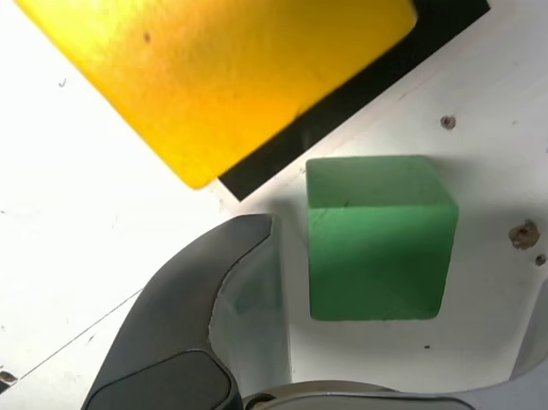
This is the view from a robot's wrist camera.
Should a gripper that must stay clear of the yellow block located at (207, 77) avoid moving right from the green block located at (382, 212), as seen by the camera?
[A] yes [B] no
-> B
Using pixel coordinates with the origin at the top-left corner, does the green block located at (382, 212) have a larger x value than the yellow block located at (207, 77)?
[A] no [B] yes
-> B
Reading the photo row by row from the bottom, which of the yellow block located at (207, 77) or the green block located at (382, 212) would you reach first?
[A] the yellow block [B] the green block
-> B
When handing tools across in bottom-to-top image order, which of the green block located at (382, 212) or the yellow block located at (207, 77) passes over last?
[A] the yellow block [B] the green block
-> A
